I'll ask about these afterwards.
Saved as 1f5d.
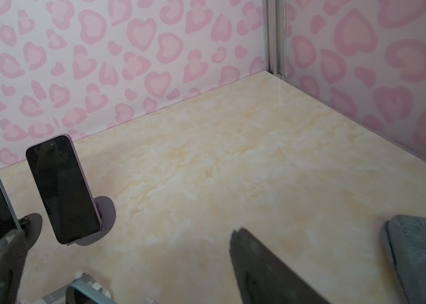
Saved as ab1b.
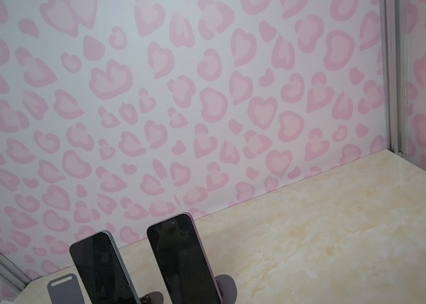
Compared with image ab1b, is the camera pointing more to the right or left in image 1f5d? Right
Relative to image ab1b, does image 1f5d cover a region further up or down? Down
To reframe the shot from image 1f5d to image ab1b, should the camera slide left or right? Left
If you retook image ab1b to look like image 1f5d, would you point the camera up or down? Down
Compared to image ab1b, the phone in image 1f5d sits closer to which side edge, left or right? Left
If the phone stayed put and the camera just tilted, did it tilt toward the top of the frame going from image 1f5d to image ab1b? Yes
